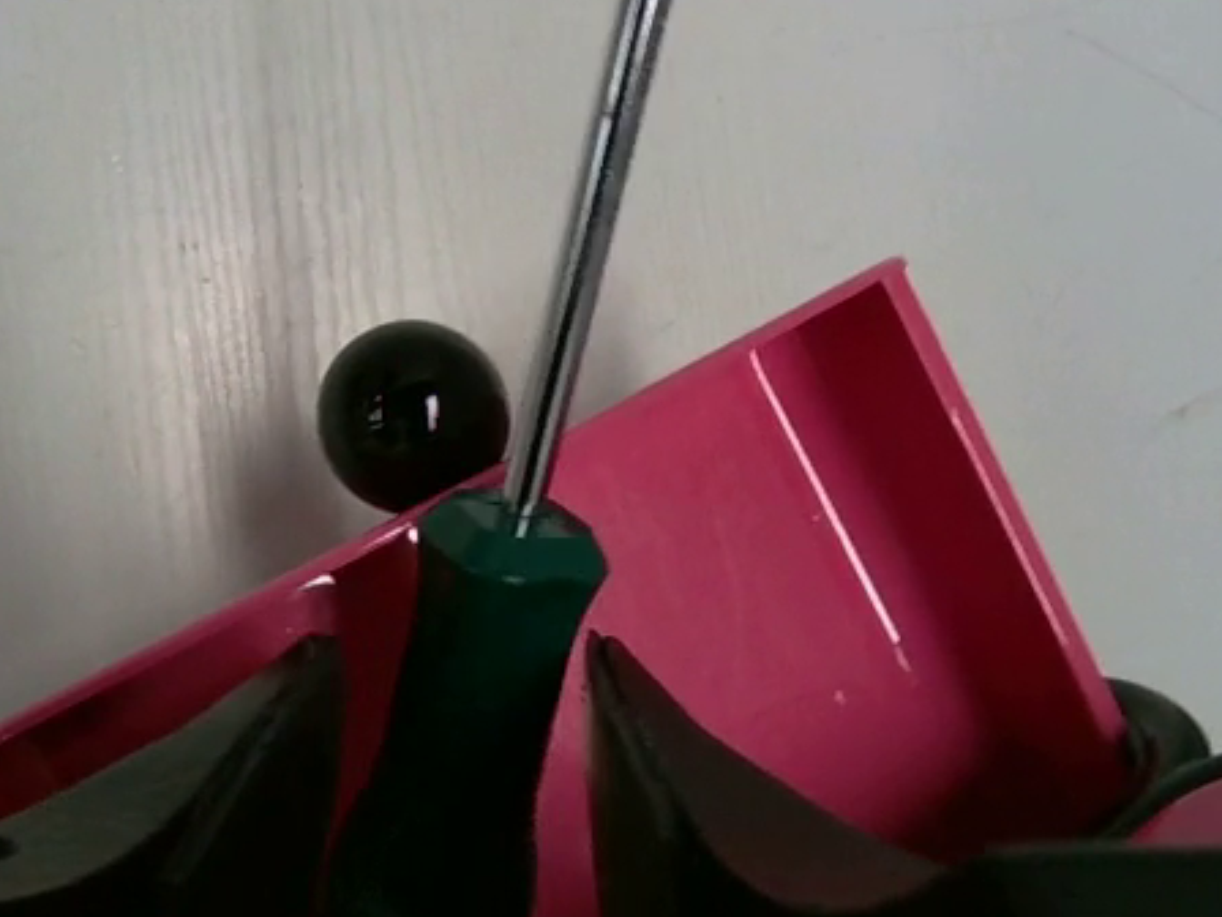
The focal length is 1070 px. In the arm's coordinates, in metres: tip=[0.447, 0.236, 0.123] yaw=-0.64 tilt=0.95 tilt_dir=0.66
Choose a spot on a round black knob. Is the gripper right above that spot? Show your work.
Round black knob: pixel (410, 402)
Going straight down, the gripper lands at: (460, 661)
Error right in the picture: about -0.004 m
Error up in the picture: about 0.038 m
Picture right, in the arm's axes = (cos(yaw), sin(yaw)) = (cos(-0.64), sin(-0.64)) = (0.802, -0.597)
Picture up, in the arm's axes = (-sin(yaw), cos(yaw)) = (0.597, 0.802)
Move = error right * picture right + error up * picture up = -0.004 * (0.802, -0.597) + 0.038 * (0.597, 0.802) = (0.019, 0.033) m
Target = tip + move = (0.447, 0.236) + (0.019, 0.033) = (0.466, 0.269) m
Distance to move = sqrt(0.019^2 + 0.033^2) = 0.038 m
Lined up (within 0.02 m)? 0.038 >= 0.02, so no
